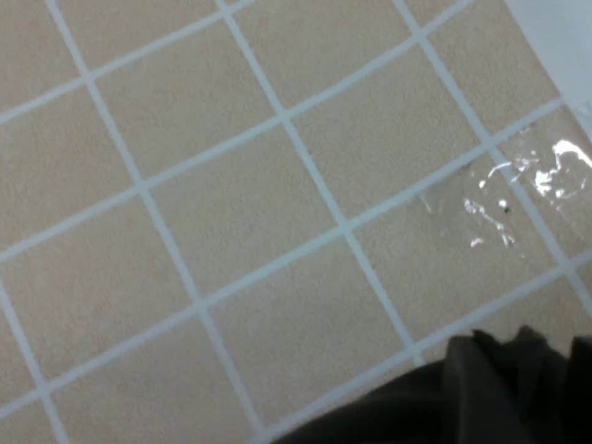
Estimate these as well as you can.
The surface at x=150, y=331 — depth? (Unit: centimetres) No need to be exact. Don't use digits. Fifteen centimetres.
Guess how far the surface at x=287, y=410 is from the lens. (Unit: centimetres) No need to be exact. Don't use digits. Fifteen centimetres.
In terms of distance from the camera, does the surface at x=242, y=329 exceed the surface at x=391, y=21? Nope.
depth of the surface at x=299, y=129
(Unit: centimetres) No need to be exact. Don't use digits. Sixteen centimetres.
